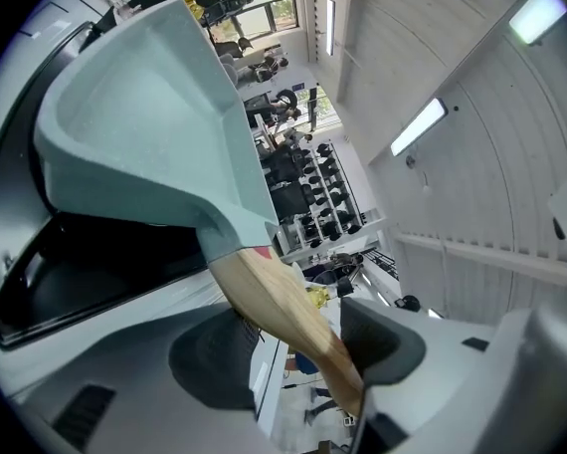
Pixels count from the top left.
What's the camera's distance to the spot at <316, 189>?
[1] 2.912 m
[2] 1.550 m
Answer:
1
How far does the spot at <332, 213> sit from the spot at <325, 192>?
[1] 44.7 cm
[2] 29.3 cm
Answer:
1
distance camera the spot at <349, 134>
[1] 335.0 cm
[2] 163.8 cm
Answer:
1
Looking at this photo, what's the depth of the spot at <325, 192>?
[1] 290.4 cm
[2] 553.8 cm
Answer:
1
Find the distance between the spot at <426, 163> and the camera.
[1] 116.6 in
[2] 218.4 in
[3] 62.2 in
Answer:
3
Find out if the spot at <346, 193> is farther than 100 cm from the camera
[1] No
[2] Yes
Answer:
2
